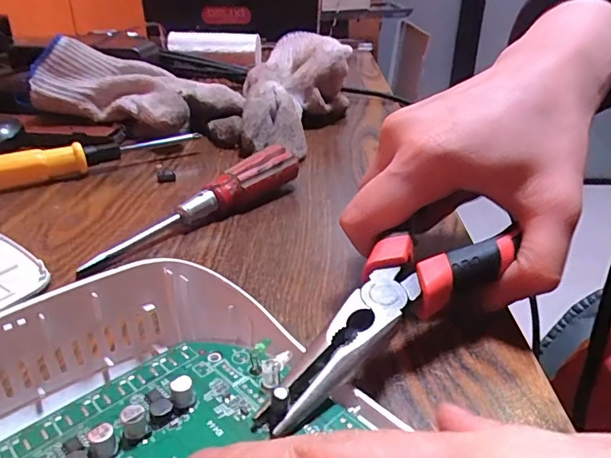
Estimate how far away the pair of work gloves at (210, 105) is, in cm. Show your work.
Edge pixels: (28, 79), (349, 101)
Real size ≈ 28.3 cm
Apparent size = √((349 - 28)² + (101 - 79)²) = 322 px
Focal length ≈ 490 px
Distance = focal length · real size / apparent size = 490 · 28.3 / 322 = 43.1 cm
